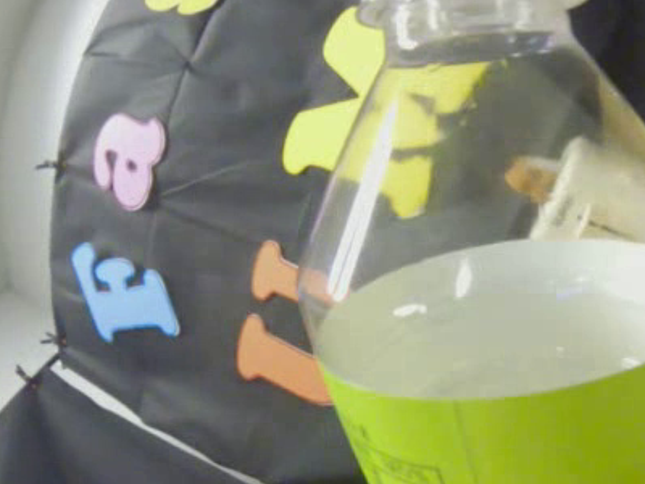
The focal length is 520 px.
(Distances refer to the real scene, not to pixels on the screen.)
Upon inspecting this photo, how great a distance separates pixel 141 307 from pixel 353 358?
1.237 m

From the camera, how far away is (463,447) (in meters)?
0.057

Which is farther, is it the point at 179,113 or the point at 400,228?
the point at 179,113

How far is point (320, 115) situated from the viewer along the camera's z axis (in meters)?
0.890

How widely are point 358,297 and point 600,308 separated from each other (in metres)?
0.030

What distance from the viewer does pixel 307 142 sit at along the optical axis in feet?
2.989

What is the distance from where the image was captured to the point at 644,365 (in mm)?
50

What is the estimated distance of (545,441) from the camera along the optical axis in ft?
0.170

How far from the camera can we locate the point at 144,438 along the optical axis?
1174mm

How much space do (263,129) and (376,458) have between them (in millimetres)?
932

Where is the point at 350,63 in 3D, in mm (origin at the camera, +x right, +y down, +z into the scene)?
(12, -345, 845)

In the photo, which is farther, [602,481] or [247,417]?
[247,417]

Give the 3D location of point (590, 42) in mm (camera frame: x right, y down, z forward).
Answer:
(325, -346, 624)

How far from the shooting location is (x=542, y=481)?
5.3cm

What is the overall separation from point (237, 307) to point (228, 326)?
0.192ft

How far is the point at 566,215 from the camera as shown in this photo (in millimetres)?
58

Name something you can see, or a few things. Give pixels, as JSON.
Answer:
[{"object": "clear uncapped bottle", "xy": [521, 310]}]

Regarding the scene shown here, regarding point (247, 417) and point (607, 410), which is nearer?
point (607, 410)
